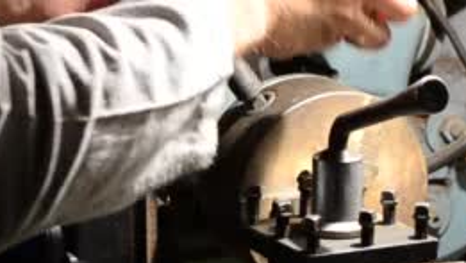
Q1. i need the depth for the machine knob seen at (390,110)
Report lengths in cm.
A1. 207.1 centimeters.

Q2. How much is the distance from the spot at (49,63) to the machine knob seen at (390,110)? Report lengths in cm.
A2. 34.9 centimeters.

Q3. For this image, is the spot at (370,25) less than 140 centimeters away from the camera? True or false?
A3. False.

